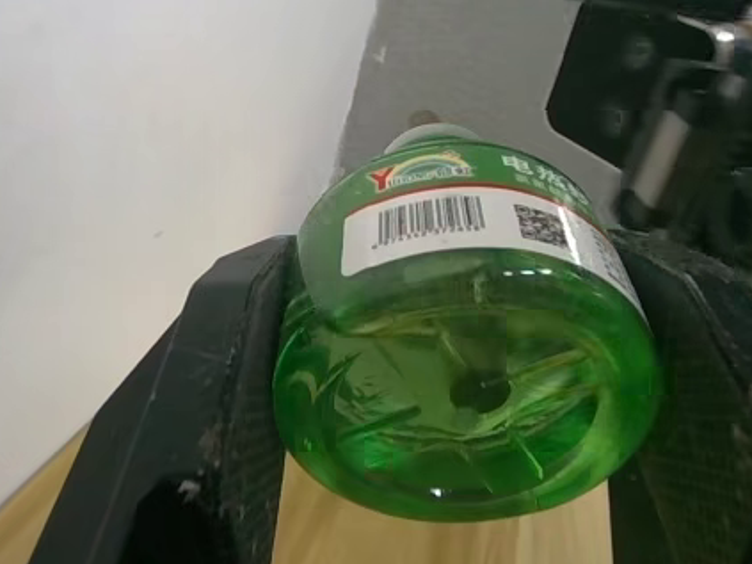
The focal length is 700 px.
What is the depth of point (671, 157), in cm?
12.4
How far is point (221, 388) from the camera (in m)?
0.06
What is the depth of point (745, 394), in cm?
6.2
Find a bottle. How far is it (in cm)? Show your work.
Position in the image: (463, 356)
Opposite edges: (289, 297), (660, 364)
Apparent span = √((660 - 289)² + (364 - 297)²) = 377 px
Physical span ≈ 4.1 cm
Depth = focal length × physical span / apparent span = 700 × 4.1 / 377 = 7.6 cm
